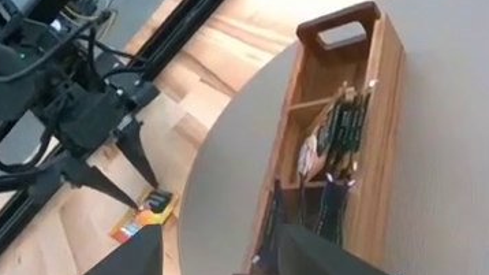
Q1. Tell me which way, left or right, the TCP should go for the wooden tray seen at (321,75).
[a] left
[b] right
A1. b

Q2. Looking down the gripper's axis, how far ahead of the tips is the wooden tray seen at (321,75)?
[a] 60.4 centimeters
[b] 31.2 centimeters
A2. b

